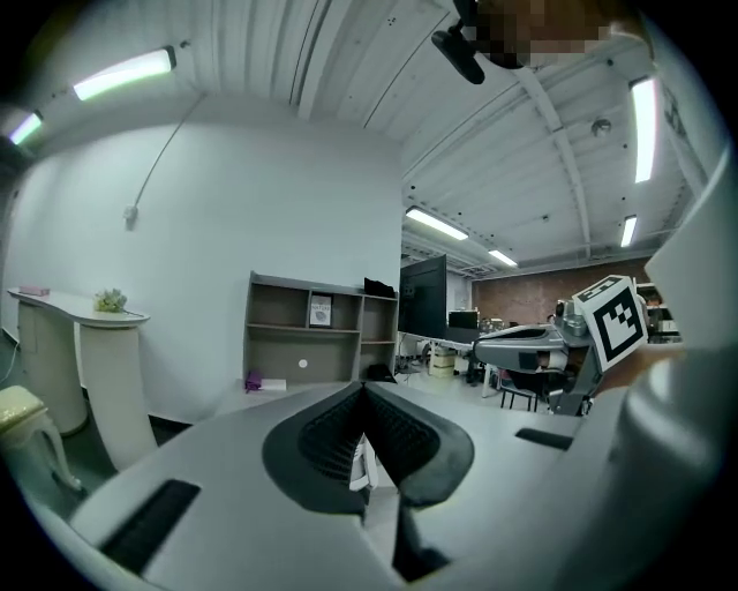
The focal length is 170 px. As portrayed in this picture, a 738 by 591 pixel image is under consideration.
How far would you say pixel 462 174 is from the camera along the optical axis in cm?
177.7

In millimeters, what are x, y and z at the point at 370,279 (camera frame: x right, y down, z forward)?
(30, -108, 1206)

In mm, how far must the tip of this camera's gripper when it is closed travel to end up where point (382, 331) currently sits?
1126

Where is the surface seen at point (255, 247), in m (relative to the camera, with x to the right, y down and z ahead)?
(-0.653, -0.282, 0.904)

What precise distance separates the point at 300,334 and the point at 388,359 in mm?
607

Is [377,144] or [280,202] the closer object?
[280,202]

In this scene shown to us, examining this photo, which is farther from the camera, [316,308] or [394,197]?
[394,197]

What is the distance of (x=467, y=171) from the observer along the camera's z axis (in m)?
1.700

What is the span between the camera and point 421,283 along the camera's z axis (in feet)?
5.187

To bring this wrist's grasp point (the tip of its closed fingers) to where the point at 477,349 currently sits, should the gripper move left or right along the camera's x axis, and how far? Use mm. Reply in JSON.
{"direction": "right", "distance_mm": 120}

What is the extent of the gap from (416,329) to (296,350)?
1.077 m

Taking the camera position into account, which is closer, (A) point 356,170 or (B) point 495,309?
(A) point 356,170

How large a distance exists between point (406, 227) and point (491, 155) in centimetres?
203.3

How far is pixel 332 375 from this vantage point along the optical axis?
1.037 metres

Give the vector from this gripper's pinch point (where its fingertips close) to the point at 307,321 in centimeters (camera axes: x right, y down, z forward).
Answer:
(-32.4, 8.6, 78.7)

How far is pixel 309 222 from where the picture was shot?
3.431ft

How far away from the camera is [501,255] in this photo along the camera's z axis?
313.5cm

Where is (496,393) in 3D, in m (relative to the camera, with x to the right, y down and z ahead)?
(2.074, 1.561, 2.178)

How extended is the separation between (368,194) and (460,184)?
63.84 inches

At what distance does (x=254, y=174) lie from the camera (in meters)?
0.895

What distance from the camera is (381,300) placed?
122.0 centimetres

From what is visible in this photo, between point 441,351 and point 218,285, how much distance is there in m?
3.512

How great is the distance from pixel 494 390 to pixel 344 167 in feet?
11.821

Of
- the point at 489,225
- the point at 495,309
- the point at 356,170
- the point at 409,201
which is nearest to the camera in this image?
the point at 356,170

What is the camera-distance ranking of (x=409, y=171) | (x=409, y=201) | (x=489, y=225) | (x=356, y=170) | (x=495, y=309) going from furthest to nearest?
(x=495, y=309) → (x=489, y=225) → (x=409, y=201) → (x=409, y=171) → (x=356, y=170)

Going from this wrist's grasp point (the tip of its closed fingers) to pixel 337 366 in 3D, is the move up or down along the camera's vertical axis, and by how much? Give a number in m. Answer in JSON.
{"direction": "down", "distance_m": 0.400}

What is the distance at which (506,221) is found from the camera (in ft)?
8.223
